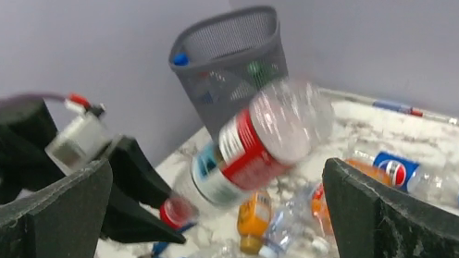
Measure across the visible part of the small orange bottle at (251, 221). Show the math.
True span ≈ 5.9 cm
Opposite edges: (238, 220), (267, 224)
Span in pixels = √((267 - 238)² + (224 - 220)²) = 29 px
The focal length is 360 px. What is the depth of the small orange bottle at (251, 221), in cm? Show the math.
Depth = focal length × true span / span in pixels = 360 × 5.9 / 29 = 73.2 cm
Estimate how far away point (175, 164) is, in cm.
97.9
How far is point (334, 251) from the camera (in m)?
0.639
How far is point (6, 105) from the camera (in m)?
0.383
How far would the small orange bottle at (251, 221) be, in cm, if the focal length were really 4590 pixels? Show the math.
Depth = focal length × true span / span in pixels = 4590 × 5.9 / 29 = 933.8 cm
